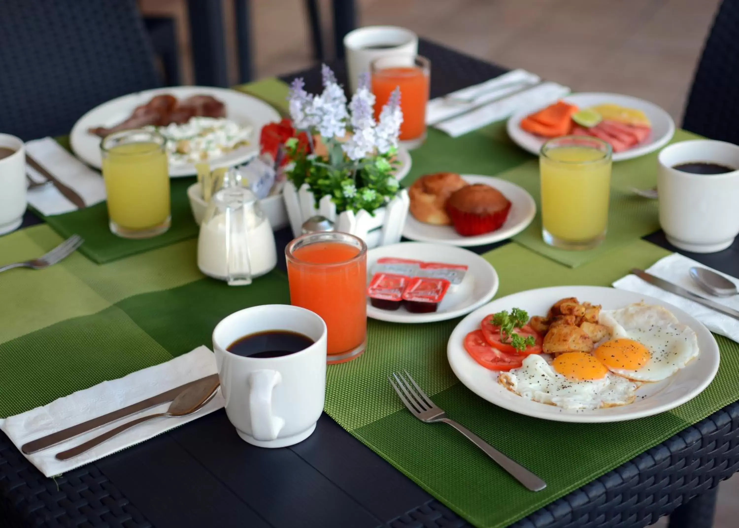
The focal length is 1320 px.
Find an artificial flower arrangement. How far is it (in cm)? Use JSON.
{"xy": [345, 159], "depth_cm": 127.5}
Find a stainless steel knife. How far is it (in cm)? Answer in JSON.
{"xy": [105, 418], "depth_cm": 107.2}
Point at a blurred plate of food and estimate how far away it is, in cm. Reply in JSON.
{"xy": [180, 125], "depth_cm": 155.5}
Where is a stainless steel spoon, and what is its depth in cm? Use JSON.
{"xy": [174, 409], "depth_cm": 108.2}
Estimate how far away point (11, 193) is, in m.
1.358
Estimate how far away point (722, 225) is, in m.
1.275
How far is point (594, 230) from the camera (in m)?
1.315
